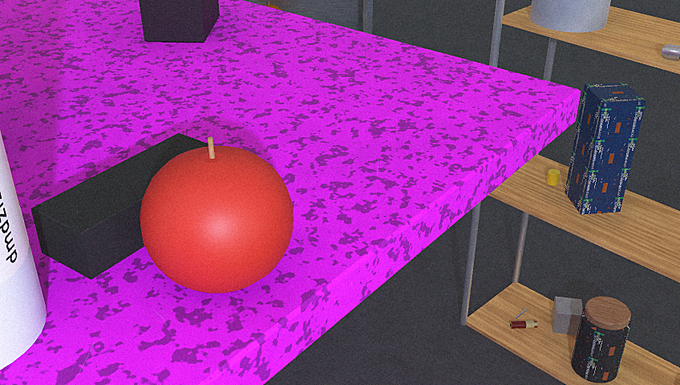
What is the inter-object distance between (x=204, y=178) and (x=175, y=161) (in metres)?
0.024

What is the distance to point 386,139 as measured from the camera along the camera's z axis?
1.691ft

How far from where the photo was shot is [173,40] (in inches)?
26.46

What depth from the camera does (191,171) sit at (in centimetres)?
34.4

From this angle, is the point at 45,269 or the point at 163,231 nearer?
the point at 163,231

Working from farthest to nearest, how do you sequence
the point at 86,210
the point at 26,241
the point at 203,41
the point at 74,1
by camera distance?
the point at 74,1 > the point at 203,41 > the point at 86,210 > the point at 26,241

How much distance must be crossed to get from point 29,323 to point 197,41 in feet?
1.265

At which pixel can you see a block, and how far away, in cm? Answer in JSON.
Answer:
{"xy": [103, 211], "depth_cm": 38.4}

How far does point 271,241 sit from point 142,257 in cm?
9.0

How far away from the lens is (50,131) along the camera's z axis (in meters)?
0.524

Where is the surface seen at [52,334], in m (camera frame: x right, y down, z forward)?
(-0.133, 0.066, 0.348)

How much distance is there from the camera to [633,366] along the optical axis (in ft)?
4.446

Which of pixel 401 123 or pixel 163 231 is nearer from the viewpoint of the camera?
pixel 163 231

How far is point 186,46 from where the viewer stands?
66.8cm

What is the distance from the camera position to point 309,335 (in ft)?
1.245

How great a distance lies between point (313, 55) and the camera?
64.9cm

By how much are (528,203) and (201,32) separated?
0.753 m

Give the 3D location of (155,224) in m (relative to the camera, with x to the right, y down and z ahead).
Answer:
(-0.083, 0.014, 0.341)
